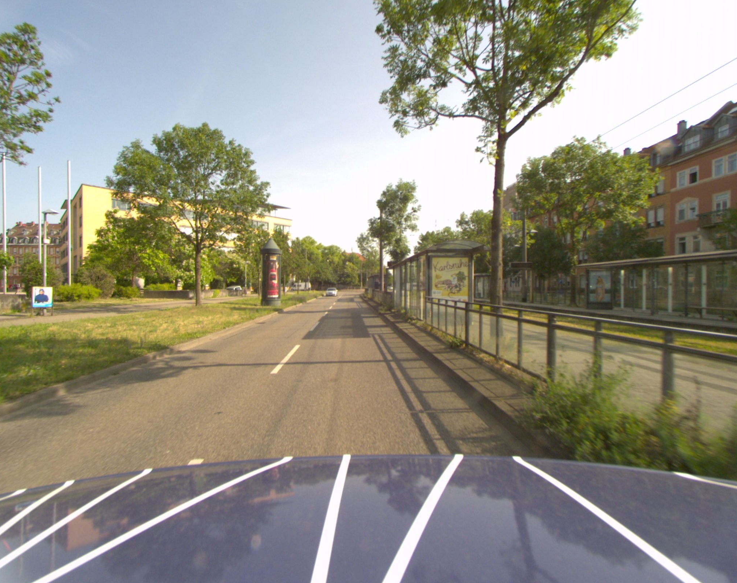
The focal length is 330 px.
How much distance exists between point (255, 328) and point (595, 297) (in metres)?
18.3

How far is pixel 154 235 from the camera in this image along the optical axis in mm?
17309

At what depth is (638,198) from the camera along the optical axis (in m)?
19.1

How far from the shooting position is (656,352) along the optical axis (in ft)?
29.8

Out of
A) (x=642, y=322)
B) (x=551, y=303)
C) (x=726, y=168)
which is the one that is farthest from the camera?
(x=726, y=168)

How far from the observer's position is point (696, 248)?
35975 mm

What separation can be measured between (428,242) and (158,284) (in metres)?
39.3

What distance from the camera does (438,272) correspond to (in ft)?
34.9

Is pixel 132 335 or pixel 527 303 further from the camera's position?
pixel 527 303

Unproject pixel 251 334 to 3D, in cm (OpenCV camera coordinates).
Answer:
(-438, 160, 1199)

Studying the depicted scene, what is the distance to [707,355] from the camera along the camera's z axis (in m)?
8.67

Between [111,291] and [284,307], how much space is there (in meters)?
16.5

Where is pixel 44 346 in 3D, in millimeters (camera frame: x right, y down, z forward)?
(-7935, 1352, 7578)

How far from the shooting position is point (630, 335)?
39.8 ft

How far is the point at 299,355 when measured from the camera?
8.06m

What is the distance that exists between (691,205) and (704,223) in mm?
2529

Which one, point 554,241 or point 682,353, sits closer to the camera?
point 682,353

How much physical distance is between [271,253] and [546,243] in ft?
117

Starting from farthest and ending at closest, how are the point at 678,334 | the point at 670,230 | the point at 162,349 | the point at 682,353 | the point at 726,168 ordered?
the point at 670,230
the point at 726,168
the point at 678,334
the point at 682,353
the point at 162,349

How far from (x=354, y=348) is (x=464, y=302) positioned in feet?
13.2

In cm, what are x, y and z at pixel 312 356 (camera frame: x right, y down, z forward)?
(-140, 157, 799)

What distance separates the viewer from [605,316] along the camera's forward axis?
16.0 m
